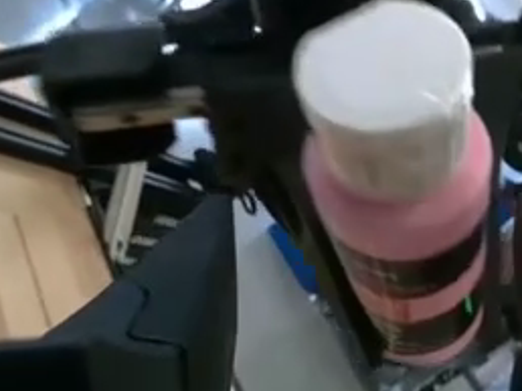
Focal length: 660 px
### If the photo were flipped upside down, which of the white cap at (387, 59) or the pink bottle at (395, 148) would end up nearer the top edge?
the pink bottle

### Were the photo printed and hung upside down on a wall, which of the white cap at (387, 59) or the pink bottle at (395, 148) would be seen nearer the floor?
the white cap

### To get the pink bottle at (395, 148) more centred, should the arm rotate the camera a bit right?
yes

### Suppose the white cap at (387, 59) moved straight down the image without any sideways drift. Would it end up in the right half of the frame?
yes

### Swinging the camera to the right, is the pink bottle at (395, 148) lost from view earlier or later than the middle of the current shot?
later

